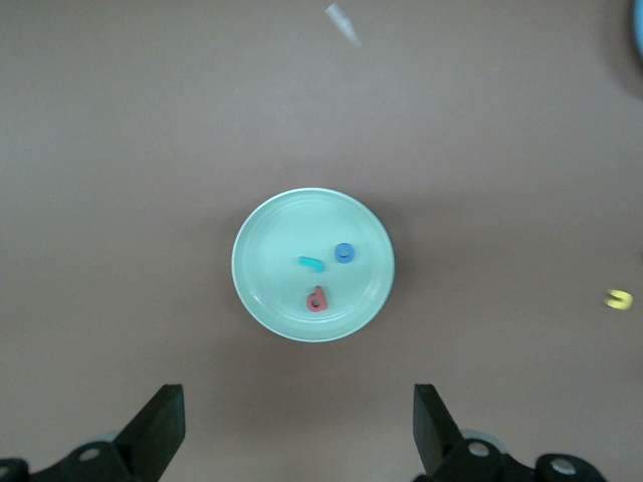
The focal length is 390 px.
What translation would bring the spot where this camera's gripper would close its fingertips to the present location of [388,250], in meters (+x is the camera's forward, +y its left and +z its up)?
(0.308, -0.087, 0.056)

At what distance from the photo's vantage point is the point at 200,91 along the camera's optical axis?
1.493ft

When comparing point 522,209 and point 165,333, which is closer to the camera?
point 522,209

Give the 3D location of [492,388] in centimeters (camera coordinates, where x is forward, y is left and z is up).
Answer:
(54.5, -23.7, -20.1)

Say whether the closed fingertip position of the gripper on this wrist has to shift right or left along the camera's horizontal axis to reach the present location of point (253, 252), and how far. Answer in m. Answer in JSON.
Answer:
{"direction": "left", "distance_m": 0.079}

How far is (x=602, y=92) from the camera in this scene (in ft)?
1.487

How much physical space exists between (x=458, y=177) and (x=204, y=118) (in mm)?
315

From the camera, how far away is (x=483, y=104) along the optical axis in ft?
1.499

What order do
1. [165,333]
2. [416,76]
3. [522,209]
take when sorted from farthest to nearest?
[165,333]
[522,209]
[416,76]

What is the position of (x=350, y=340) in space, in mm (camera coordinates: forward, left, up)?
(529, -35, -130)

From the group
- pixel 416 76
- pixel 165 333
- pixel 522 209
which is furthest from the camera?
pixel 165 333

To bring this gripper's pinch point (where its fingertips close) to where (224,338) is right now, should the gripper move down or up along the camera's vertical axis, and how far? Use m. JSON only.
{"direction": "down", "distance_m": 0.065}

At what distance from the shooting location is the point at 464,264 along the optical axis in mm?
503

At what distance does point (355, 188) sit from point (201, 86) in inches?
8.55

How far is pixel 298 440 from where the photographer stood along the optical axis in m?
0.566

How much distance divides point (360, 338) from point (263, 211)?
216 mm

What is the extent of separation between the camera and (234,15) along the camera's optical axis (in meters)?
0.436

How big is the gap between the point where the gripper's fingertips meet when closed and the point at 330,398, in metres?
0.415

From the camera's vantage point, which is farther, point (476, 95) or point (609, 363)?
point (609, 363)

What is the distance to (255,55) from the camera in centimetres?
44.6

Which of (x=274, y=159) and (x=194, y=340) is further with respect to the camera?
(x=194, y=340)

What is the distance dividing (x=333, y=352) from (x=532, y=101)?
40.2 cm

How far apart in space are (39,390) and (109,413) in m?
0.101

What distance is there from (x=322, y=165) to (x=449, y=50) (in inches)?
7.70

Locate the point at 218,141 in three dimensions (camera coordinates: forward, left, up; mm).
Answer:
(468, 128, 126)

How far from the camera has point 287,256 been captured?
49.6 centimetres

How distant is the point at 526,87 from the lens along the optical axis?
452 mm
